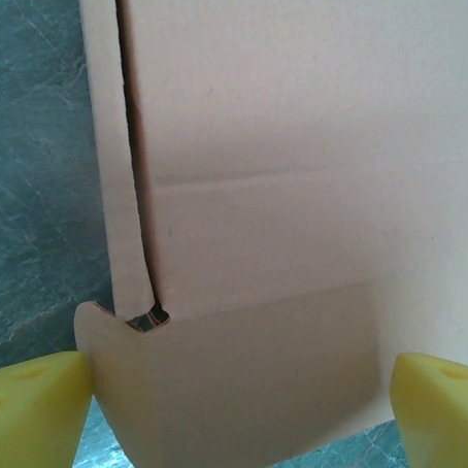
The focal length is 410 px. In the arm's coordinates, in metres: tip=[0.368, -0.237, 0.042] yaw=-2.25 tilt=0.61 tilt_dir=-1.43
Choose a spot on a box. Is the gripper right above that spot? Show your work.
Box: pixel (323, 128)
Going straight down, the gripper lands at: (240, 371)
Gap right in the image ≈ 0.018 m
Gap up in the image ≈ 0.056 m
Image right, in the arm's axes = (cos(yaw), sin(yaw)) = (cos(-2.25), sin(-2.25)) = (-0.628, -0.778)
Image up, in the arm's axes = (-sin(yaw), cos(yaw)) = (0.778, -0.628)
Move = gap right × image right + gap up × image up = 0.018 × (-0.628, -0.778) + 0.056 × (0.778, -0.628) = (0.032, -0.049) m
Target = tip + move = (0.368, -0.237) + (0.032, -0.049) = (0.400, -0.286) m
Distance to move = √(0.032² + (-0.049)²) = 0.059 m
Lined up (within 0.02 m)? 0.059 ≥ 0.02, so no
